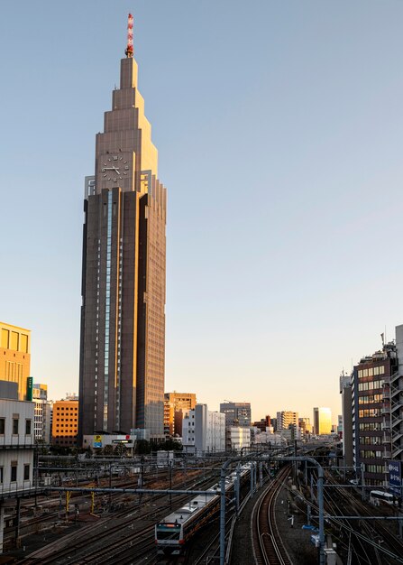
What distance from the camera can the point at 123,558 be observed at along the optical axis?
46.0 meters

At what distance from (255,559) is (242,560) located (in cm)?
103

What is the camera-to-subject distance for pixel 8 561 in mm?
44531

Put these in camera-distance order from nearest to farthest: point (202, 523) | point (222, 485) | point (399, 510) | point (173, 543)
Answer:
point (222, 485), point (173, 543), point (202, 523), point (399, 510)

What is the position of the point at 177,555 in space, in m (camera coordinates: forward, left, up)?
(47.28, 1.92, -21.51)

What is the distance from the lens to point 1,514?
45406mm

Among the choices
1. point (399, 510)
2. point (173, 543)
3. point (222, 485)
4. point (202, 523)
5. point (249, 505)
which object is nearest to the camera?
point (222, 485)

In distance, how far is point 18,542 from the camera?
51219 millimetres

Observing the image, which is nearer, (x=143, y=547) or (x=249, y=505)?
(x=143, y=547)

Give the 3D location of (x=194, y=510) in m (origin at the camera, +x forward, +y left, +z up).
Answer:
(52.94, 0.64, -20.10)

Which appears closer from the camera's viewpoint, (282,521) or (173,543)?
(173,543)

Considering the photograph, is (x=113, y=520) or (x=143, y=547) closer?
(x=143, y=547)

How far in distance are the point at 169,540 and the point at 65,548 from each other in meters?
9.93

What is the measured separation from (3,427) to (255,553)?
873 inches

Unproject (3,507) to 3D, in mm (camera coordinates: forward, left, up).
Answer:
(45688, 15116, -17143)

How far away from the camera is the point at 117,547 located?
1971 inches

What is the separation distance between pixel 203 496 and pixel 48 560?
20.5 meters

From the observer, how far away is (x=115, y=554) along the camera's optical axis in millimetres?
47188

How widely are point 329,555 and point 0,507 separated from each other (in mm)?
24818

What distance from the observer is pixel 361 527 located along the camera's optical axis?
62.3 meters

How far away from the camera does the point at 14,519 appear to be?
206ft

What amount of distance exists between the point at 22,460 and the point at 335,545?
1051 inches

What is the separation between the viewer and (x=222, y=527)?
33688 mm
